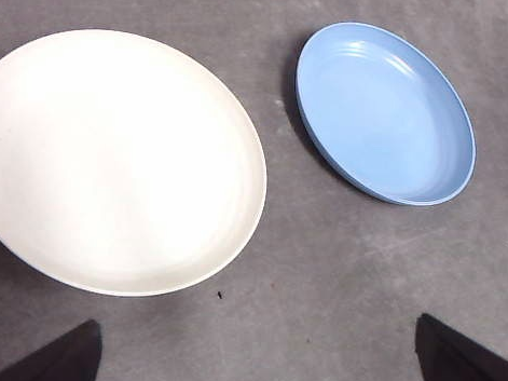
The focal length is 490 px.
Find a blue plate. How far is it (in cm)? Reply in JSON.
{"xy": [383, 112], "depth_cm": 48.8}
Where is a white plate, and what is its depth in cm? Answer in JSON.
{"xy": [112, 159], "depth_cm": 34.7}
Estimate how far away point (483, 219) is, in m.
0.494
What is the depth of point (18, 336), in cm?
28.4
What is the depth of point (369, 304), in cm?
39.6
